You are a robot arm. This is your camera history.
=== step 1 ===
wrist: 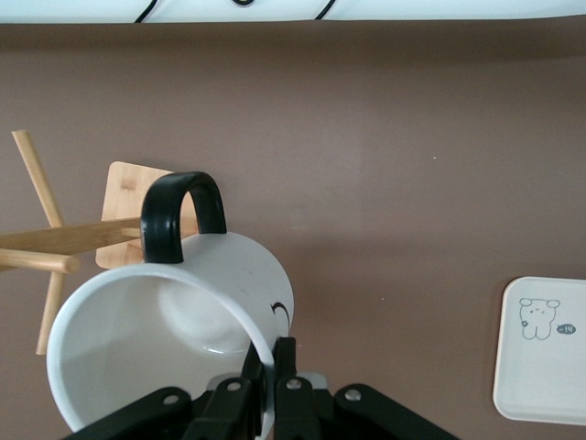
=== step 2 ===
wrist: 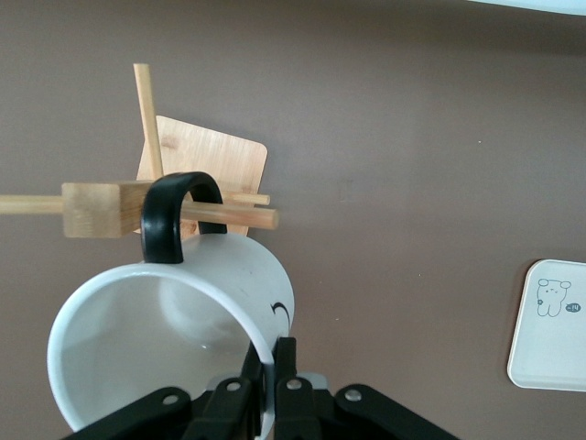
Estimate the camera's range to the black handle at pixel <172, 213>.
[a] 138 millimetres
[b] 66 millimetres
[a]
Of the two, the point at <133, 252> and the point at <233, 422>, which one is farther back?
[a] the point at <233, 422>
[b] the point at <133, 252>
[b]
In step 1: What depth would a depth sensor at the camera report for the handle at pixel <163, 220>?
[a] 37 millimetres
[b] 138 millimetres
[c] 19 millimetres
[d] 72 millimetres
[b]
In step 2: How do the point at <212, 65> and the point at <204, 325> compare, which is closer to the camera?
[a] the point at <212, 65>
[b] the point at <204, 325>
[b]
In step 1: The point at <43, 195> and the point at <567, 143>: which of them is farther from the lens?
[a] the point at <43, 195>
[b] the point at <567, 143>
[b]
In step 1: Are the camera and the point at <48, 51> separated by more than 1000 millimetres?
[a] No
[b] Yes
[a]
